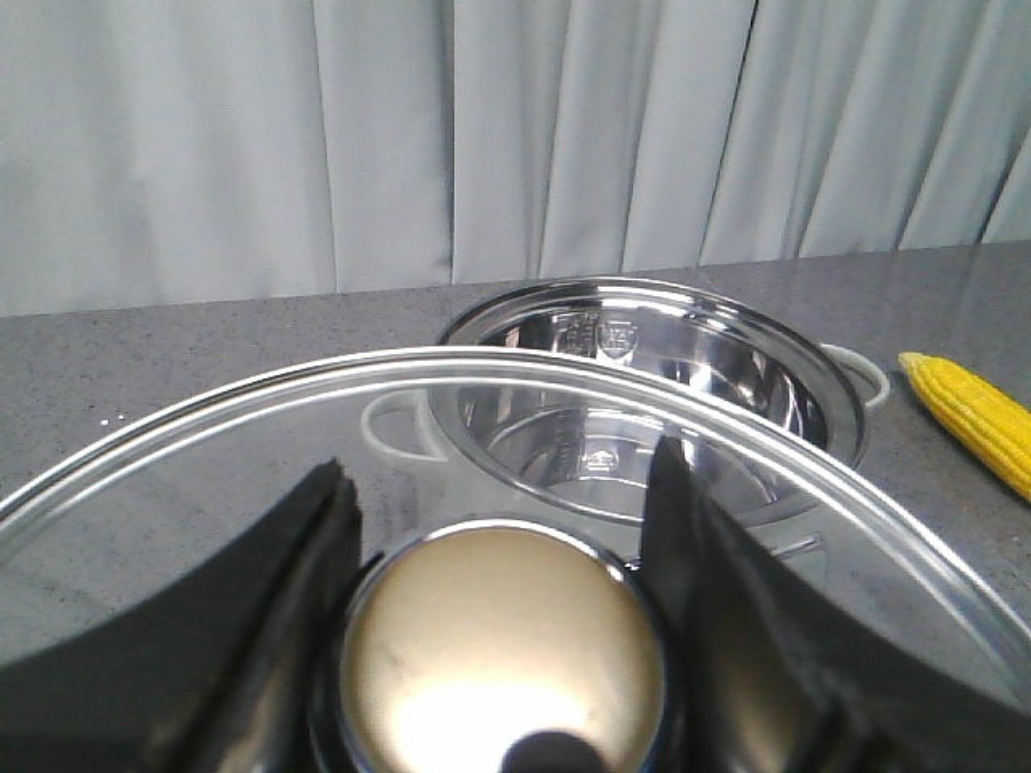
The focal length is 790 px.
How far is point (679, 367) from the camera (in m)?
0.528
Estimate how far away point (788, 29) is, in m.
0.761
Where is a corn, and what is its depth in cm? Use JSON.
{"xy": [986, 419], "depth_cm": 58.8}
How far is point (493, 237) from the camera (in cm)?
79.5
